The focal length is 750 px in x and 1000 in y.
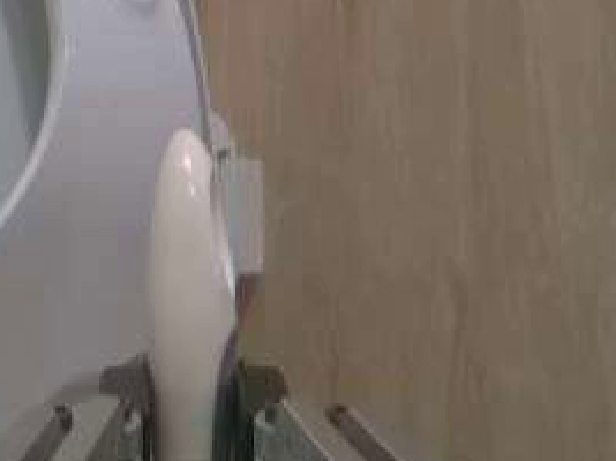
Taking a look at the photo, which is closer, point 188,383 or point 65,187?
point 188,383

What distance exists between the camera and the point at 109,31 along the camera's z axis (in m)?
0.361

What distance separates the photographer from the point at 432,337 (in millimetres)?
690

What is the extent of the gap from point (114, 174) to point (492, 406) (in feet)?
1.355

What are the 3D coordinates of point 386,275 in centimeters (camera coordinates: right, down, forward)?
(6.7, 3.1, 72.0)

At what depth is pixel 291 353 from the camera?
2.599 ft

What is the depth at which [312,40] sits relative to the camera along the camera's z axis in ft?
2.538

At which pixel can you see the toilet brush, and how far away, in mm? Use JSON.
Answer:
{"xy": [183, 284], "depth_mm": 176}

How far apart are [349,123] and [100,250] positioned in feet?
1.456

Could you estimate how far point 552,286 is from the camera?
0.626 metres

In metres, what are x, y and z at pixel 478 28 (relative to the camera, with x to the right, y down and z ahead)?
(0.139, -0.128, 0.661)

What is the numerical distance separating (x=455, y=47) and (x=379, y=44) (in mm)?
77

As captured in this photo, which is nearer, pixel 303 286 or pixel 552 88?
pixel 552 88

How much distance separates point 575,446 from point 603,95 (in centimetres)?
19.8

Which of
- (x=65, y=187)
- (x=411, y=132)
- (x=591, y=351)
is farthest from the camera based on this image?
(x=411, y=132)

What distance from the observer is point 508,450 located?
2.131 feet

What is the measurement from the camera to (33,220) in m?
0.304

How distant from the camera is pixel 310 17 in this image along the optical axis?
776 mm
